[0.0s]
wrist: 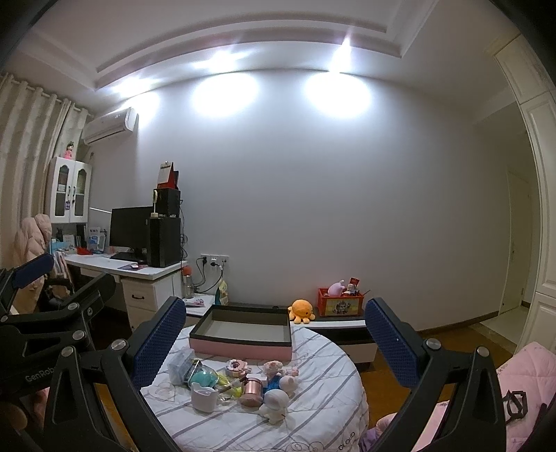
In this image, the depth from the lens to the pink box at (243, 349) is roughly 0.50 meters.
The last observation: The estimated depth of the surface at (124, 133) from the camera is 1.71 meters.
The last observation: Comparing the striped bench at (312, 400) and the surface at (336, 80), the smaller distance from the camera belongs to the striped bench at (312, 400).
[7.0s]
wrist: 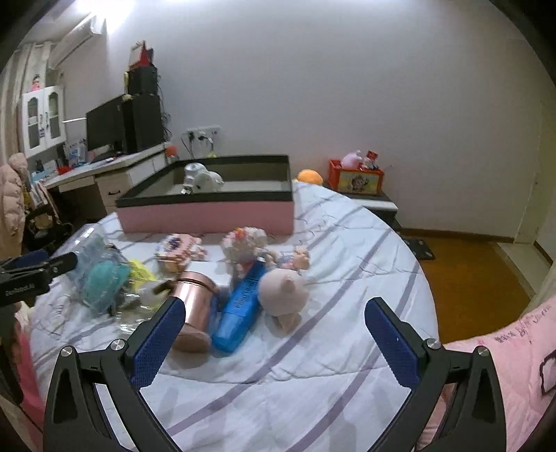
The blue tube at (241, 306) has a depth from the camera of 0.17 meters.
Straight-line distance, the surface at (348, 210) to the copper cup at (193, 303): 0.28 meters.
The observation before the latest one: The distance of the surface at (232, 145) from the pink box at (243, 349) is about 1.60 meters.
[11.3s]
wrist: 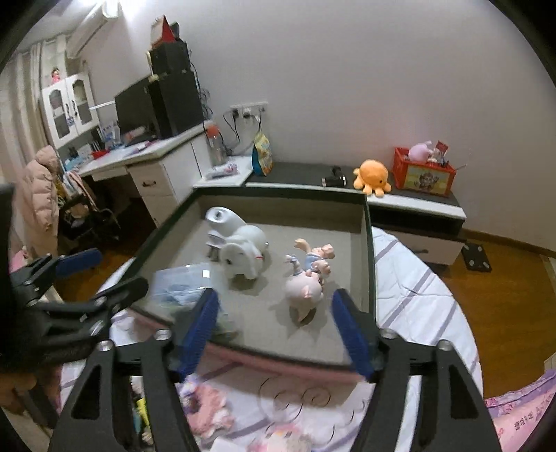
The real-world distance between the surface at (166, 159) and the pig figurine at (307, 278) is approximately 0.99 meters.
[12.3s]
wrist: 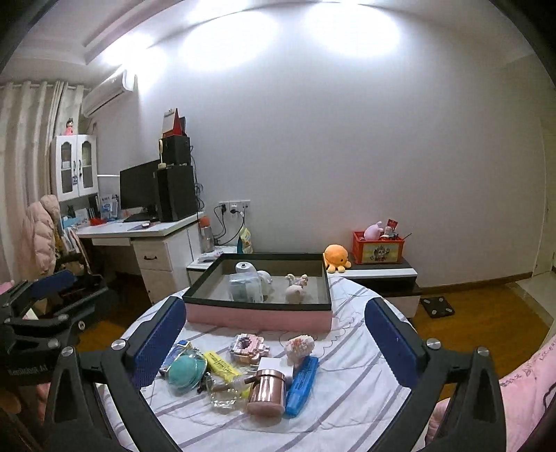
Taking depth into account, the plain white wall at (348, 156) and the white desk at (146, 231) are 1.38 meters apart.
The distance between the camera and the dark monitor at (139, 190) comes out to 1.48 meters.
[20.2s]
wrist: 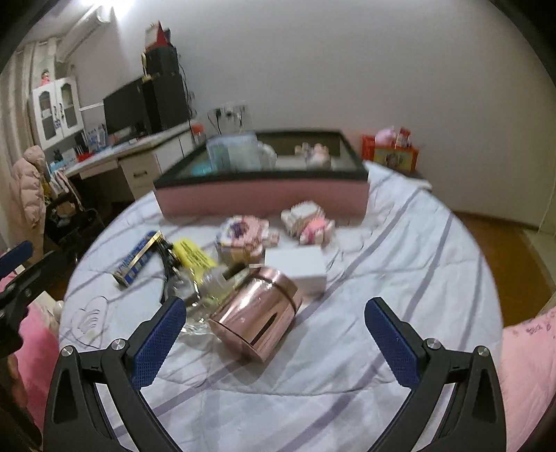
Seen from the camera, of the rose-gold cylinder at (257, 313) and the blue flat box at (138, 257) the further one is the blue flat box.
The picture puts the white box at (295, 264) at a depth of 0.17 meters.
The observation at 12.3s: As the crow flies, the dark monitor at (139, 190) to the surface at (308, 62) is 1.64 meters.
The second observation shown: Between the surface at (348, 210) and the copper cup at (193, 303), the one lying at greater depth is the surface at (348, 210).
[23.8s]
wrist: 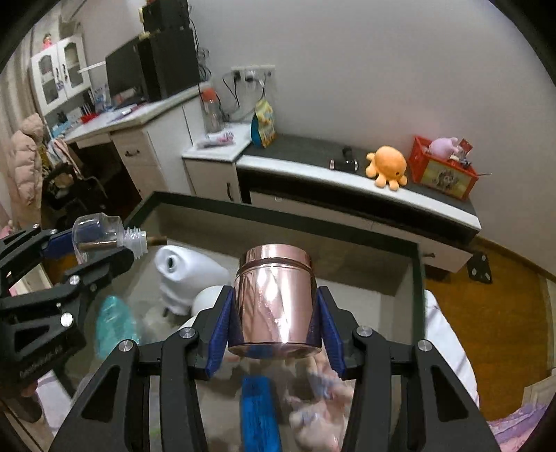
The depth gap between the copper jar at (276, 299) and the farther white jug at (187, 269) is 0.06 meters.
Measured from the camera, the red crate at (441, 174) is 0.70 meters away.
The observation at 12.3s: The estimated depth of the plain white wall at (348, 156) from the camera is 1.32 meters.
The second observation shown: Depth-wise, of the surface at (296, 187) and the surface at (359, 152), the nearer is the surface at (296, 187).
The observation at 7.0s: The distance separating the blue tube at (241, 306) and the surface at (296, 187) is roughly 0.31 meters.
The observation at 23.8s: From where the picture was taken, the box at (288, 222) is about 0.19 meters away.
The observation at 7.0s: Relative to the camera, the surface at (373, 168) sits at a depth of 1.22 meters.
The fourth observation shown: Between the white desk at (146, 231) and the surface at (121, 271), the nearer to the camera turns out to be the white desk at (146, 231).
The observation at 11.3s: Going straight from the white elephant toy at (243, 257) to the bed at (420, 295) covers 0.22 meters.
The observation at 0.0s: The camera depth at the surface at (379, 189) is 1.61 meters.
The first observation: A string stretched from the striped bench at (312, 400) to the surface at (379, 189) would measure 1.68 meters.
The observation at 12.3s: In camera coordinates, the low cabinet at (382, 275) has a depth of 1.12 meters.
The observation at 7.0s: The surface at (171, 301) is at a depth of 0.10 meters.
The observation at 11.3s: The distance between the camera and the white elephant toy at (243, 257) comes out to 0.23 meters.
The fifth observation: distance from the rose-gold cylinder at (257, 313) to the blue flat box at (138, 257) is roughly 0.16 meters
